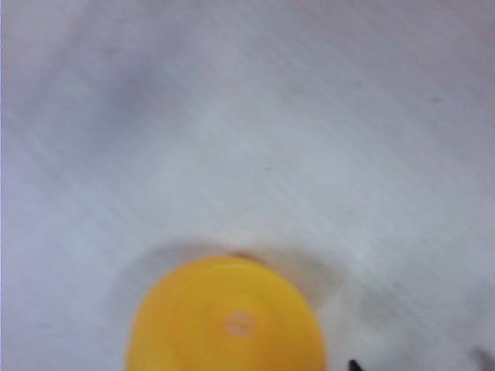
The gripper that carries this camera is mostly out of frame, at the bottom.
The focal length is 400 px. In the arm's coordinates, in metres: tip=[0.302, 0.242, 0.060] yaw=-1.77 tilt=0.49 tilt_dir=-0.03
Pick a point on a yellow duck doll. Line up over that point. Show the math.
Yellow duck doll: at (227, 339)
Spot straight below the gripper: (249, 367)
Gap right in the image ≈ -0.004 m
Gap up in the image ≈ 0.009 m
Image right, in the arm's axes = (cos(yaw), sin(yaw)) = (cos(-1.77), sin(-1.77)) = (-0.198, -0.980)
Image up, in the arm's axes = (-sin(yaw), cos(yaw)) = (0.980, -0.198)
Move = gap right × image right + gap up × image up = -0.004 × (-0.198, -0.980) + 0.009 × (0.980, -0.198) = (0.010, 0.002) m
New position = tip + move = (0.302, 0.242) + (0.010, 0.002) = (0.312, 0.244) m
Distance to move = √(0.010² + 0.002²) = 0.010 m
Lined up before the move (within 0.02 m)? 0.010 < 0.02, so yes
